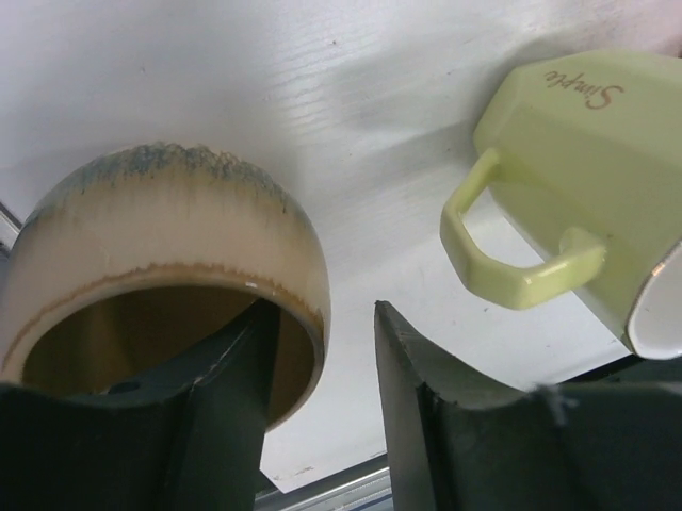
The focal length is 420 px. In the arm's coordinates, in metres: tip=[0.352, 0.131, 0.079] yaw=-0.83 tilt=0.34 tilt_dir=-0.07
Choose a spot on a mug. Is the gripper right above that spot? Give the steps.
Mug: pixel (577, 135)
Going straight down, the gripper lands at: (324, 308)
Gap right in the image: about 0.084 m
Gap up in the image: about 0.056 m
Image right, in the arm's axes = (cos(yaw), sin(yaw)) = (cos(-0.83), sin(-0.83)) = (0.675, -0.738)
Image up, in the arm's axes = (-sin(yaw), cos(yaw)) = (0.738, 0.675)
Move = gap right * image right + gap up * image up = 0.084 * (0.675, -0.738) + 0.056 * (0.738, 0.675) = (0.098, -0.024) m
New position = tip + move = (0.352, 0.131) + (0.098, -0.024) = (0.450, 0.107) m
Distance to move = sqrt(0.098^2 + (-0.024)^2) = 0.101 m
Lined up (within 0.02 m)? 0.101 >= 0.02, so no
